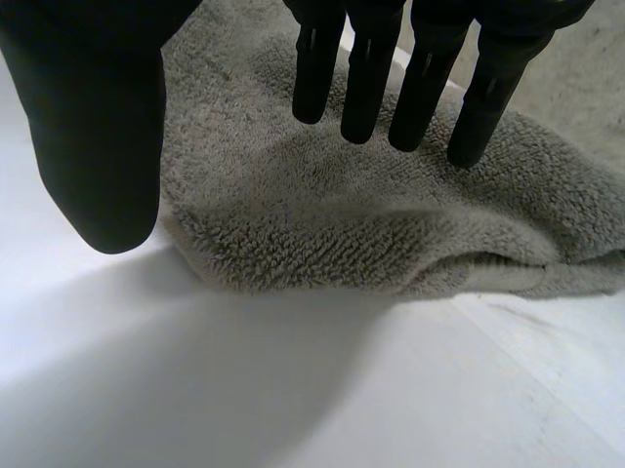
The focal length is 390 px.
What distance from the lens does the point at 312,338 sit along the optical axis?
171 mm

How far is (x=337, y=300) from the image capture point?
183 mm

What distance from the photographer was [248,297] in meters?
0.177

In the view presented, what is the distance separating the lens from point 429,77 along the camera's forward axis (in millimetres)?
126

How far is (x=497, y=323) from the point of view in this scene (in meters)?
0.195
